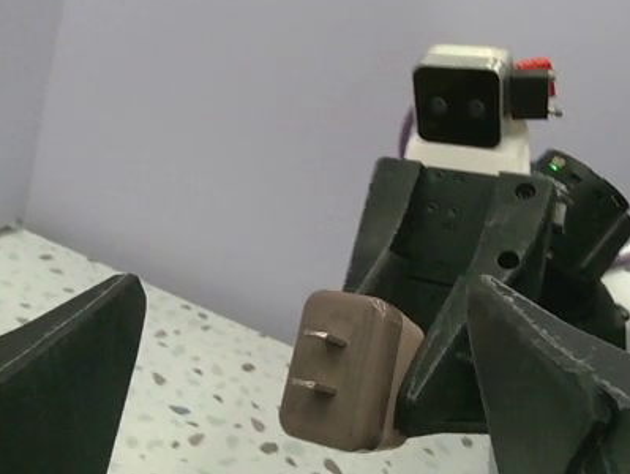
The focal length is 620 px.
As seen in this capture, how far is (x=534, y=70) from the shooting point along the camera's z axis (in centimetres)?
26.5

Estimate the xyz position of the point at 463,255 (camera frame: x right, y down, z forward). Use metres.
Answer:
(0.057, 0.007, 0.235)

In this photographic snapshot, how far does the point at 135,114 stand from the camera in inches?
33.81

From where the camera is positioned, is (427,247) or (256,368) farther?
(256,368)

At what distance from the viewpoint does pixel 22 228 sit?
0.952m

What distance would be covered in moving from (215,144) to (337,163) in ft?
0.563

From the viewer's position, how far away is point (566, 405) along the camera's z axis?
90mm

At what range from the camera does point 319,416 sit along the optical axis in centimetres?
16.4

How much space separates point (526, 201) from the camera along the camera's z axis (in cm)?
23.6

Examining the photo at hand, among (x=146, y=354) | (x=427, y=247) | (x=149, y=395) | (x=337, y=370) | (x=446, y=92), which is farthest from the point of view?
(x=146, y=354)

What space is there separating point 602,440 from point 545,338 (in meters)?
0.024

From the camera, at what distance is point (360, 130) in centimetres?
77.2

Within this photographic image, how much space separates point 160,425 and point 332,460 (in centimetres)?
17.6

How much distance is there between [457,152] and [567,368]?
19.8 cm

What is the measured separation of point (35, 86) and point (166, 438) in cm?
53.8

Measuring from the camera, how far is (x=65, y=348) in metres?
0.109

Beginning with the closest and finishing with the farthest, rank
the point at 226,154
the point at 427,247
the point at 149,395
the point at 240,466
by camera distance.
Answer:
the point at 427,247 < the point at 240,466 < the point at 149,395 < the point at 226,154

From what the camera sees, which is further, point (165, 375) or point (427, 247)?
point (165, 375)

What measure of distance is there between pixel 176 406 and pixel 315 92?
1.328ft

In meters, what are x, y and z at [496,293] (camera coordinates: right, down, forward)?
(0.038, 0.012, 0.128)

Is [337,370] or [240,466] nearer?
[337,370]

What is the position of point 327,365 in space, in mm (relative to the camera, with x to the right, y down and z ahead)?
(4, 34, 167)

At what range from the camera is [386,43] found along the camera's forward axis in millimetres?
733
